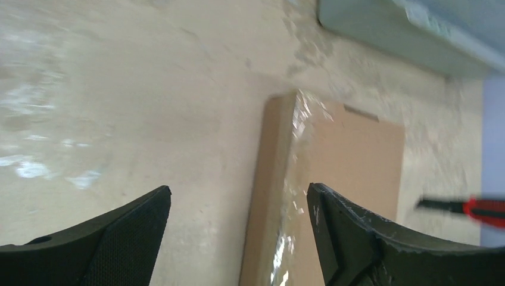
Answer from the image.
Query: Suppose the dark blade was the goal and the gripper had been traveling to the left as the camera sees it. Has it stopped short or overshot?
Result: overshot
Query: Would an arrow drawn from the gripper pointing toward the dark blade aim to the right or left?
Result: right
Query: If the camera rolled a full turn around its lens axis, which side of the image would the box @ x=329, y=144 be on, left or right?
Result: right
